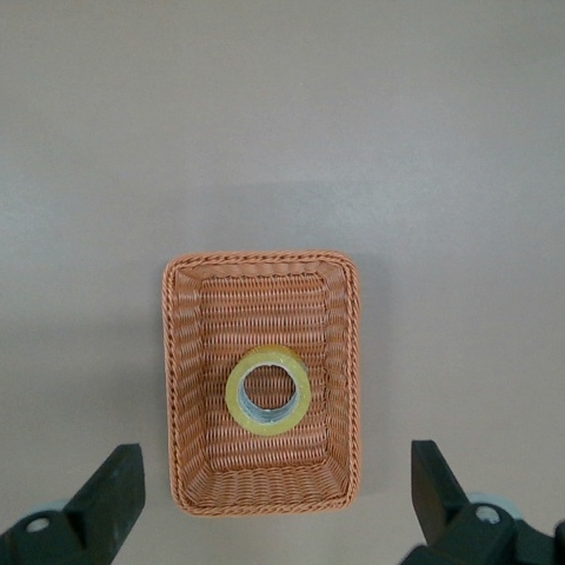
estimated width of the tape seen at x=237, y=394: 0.116 meters
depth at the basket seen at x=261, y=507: 0.587 meters
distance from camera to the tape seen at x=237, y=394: 0.587 meters
